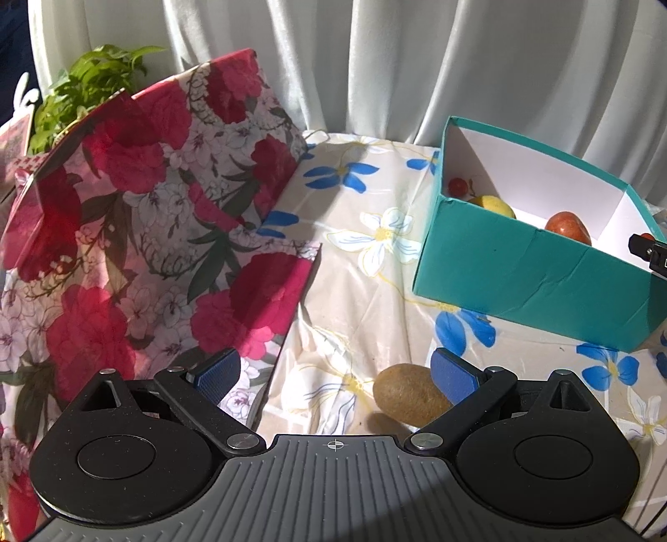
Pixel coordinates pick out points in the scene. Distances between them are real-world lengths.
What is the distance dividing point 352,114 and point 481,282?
384mm

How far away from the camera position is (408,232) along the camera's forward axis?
1.130 ft

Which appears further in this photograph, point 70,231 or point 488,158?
point 488,158

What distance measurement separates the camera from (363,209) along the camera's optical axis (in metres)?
0.372

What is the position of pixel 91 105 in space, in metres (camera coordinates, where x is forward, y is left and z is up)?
(0.383, 0.453, 0.318)

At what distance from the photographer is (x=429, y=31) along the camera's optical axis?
13.67 inches

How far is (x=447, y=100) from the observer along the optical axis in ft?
1.394

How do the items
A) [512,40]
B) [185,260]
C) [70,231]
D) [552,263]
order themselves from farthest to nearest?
[512,40] → [185,260] → [552,263] → [70,231]

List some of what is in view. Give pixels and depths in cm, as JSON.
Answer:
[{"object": "kiwi", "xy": [411, 395], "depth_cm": 18.9}]

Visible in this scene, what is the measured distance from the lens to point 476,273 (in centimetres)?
23.9

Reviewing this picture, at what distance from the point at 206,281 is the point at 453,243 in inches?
9.07

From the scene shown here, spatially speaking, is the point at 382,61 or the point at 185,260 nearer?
the point at 185,260

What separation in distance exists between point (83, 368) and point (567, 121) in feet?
2.444

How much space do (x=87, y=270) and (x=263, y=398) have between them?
166 mm

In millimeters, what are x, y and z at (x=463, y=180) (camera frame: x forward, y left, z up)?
(383, -176, 129)

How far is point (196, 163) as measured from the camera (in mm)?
290

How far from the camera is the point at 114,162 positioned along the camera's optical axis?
0.200m

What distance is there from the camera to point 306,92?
1.516ft
